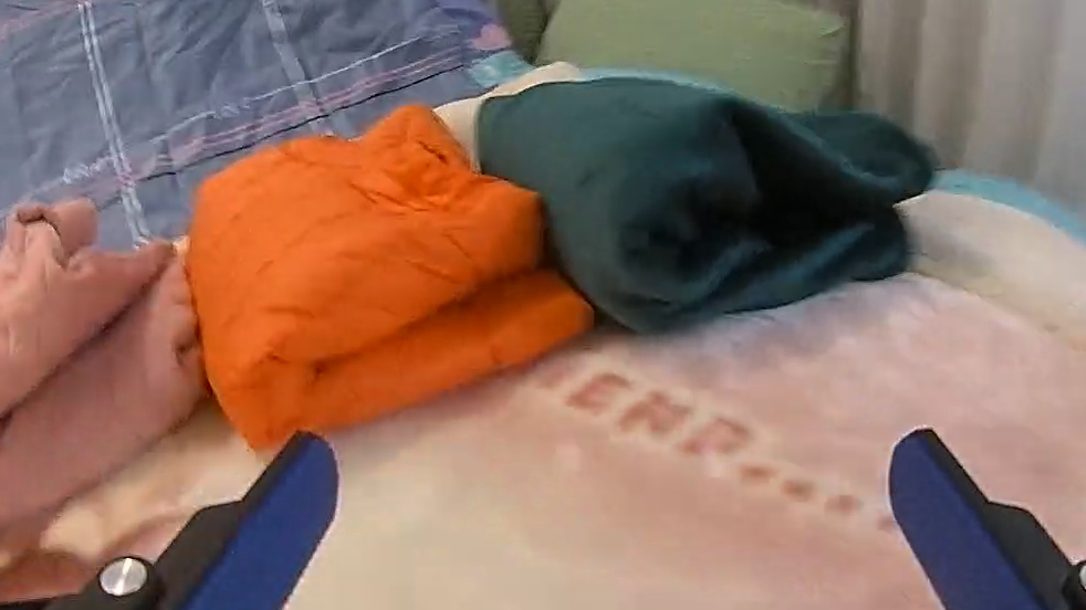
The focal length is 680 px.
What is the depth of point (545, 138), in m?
0.409
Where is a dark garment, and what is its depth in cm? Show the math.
Pixel: (686, 201)
Opposite edges: (676, 326), (715, 90)
Size in pixels = √((715 - 676)² + (326 - 90)²) = 239 px
Real size ≈ 13.3 cm
Depth = focal length · real size / size in pixels = 680 · 13.3 / 239 = 37.8 cm
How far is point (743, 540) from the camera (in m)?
0.265
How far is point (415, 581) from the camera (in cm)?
26.4
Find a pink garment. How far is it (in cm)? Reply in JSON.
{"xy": [65, 360], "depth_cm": 31.2}
